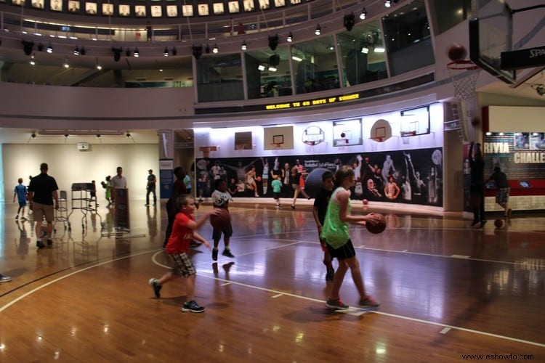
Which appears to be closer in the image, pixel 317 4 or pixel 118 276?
pixel 118 276

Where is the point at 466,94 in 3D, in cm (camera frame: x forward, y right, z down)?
(1381, 631, -284)

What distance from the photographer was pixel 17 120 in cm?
2277

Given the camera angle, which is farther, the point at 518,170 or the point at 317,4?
the point at 317,4

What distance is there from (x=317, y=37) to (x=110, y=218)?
12544 millimetres

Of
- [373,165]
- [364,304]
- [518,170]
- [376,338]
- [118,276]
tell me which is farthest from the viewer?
[373,165]

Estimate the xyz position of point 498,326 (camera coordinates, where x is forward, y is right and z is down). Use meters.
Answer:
(4.43, 2.35, 1.51)

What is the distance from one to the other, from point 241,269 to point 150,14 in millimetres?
22761

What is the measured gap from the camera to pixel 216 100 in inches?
946

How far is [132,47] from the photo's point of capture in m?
23.6

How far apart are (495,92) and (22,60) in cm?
2358

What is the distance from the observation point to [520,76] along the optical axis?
10.6 meters

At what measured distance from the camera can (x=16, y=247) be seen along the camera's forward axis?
9.88 metres

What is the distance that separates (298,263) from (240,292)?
202 cm

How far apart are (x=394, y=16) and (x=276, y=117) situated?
25.6ft

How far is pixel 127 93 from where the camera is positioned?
961 inches

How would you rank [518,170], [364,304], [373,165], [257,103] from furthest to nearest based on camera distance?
[257,103] → [373,165] → [518,170] → [364,304]

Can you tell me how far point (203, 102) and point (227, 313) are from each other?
20365 mm

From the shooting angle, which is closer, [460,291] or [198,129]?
[460,291]

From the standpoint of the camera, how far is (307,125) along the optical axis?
72.5ft

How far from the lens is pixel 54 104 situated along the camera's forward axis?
2352cm

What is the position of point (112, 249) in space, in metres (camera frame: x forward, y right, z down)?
(9.66, -3.63, 1.54)

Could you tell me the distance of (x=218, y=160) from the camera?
24375mm
